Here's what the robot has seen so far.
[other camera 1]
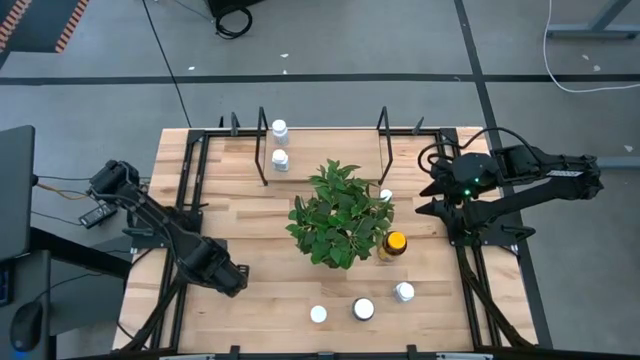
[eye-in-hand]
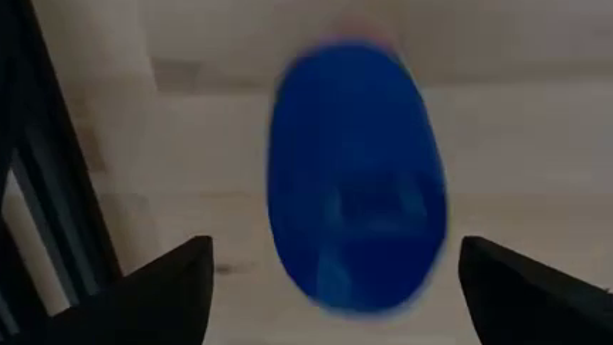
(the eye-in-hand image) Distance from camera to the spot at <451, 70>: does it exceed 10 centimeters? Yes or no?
Yes
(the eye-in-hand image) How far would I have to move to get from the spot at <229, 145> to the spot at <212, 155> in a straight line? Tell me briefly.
It's about 1.0 centimeters.
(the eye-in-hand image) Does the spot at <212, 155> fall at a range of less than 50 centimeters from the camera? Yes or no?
Yes
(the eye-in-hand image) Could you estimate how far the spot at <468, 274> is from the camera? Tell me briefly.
Somewhere near 10.3 centimeters.
